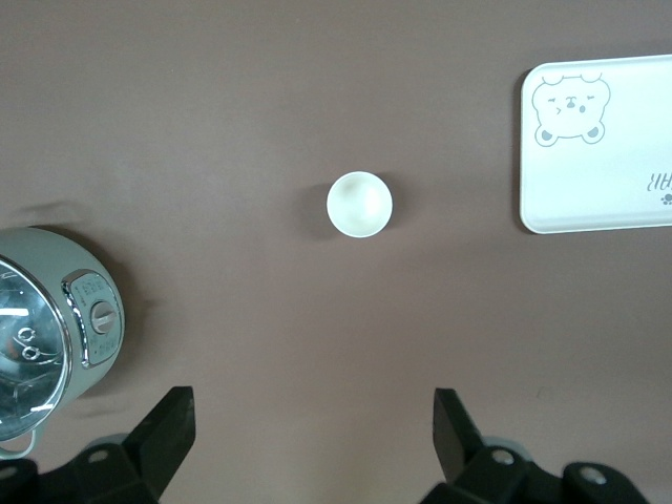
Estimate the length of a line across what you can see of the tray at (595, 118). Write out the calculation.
Actual span ≈ 22.2 cm
Opposite edges: (595, 60), (595, 229)
Apparent span = 229 - 60 = 169 px
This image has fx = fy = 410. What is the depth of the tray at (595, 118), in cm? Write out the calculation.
Distance from the camera = focal length * actual span / apparent span = 410 * 22.2 / 169 = 53.9 cm
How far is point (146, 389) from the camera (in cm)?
61.4
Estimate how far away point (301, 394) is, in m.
0.61
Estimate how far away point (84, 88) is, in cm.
53.6
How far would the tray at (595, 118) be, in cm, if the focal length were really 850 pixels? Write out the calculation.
Distance from the camera = focal length * actual span / apparent span = 850 * 22.2 / 169 = 111.7 cm
